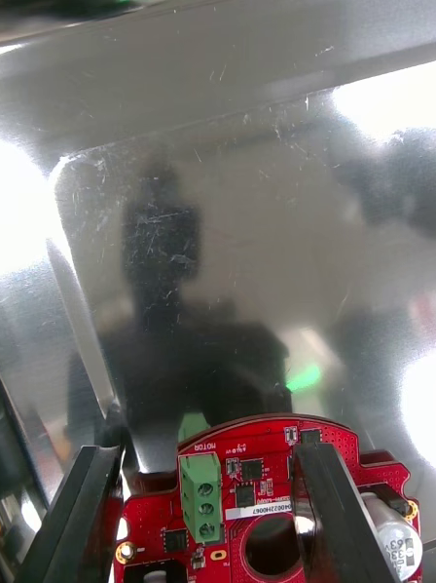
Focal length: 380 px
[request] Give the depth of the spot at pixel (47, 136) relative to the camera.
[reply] 9.3 centimeters.
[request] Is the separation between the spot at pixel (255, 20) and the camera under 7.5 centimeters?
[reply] Nope.
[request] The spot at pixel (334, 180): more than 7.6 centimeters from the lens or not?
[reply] Yep.
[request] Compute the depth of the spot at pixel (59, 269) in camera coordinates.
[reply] 9.9 centimeters.
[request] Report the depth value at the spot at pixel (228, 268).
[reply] 10.5 centimeters.
